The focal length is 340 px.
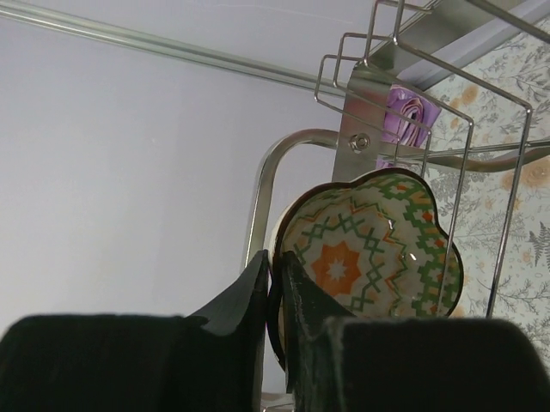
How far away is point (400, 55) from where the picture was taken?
0.586 feet

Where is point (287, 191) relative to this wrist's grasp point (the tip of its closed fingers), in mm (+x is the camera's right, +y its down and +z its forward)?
(24, -63, 673)

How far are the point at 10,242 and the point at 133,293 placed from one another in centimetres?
26.3

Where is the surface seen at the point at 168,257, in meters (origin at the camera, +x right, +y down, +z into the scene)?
(-0.246, 0.105, 0.751)

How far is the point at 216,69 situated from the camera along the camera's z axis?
0.782 meters

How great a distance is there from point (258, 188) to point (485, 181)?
1.627 feet

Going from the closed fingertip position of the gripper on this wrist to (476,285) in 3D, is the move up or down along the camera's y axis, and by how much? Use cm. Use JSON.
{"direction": "down", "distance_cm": 10.4}

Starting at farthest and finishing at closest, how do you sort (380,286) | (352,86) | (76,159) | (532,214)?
(76,159) > (532,214) > (352,86) > (380,286)

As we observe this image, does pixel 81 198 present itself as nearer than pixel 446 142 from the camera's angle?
No

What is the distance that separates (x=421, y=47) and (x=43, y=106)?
0.786 meters

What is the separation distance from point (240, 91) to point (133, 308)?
1.803ft

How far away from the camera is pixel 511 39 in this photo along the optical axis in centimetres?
54.5

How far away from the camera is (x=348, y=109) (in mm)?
212

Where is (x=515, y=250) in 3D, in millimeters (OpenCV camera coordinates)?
(345, 58, 484)

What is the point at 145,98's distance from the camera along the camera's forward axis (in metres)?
0.745

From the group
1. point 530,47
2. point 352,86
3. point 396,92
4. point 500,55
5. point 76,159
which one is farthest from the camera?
point 396,92

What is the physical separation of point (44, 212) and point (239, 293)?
77.0cm

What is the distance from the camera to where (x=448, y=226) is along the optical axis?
626 millimetres

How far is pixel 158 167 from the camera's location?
0.750m

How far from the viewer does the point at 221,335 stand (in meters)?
0.044

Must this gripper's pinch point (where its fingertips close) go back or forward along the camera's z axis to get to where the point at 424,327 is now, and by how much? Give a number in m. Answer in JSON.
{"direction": "back", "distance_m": 0.116}

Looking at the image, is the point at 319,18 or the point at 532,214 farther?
the point at 319,18

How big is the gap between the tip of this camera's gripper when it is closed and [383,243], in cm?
6.2

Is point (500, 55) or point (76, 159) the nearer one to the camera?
point (500, 55)

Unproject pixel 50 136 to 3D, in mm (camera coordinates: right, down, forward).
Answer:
(-478, -156, 699)

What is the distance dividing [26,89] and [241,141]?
45.8cm

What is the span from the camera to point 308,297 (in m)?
0.086
